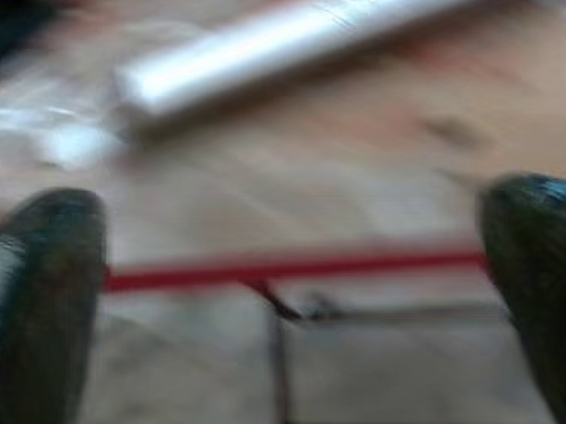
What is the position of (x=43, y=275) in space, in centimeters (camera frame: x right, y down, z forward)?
(-2.8, 0.7, 6.7)

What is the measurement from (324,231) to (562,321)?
192 mm

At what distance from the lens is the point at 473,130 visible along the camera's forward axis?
29.8 cm

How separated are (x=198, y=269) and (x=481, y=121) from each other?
15.4 cm

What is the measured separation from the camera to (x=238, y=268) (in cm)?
26.4

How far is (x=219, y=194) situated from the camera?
31.6 centimetres

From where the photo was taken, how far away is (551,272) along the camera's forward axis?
8.0 cm

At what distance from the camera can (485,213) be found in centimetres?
10.1

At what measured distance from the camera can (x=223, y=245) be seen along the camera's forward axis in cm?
28.0

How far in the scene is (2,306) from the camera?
2.33 inches

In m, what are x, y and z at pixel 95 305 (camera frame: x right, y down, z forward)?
(-0.030, 0.015, 0.092)

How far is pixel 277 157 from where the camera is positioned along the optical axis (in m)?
0.326

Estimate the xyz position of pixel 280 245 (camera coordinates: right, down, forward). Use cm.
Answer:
(-0.2, 1.6, 26.9)

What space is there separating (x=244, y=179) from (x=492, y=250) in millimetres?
229

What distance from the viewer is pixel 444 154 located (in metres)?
0.291

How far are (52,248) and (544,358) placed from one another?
0.067 m
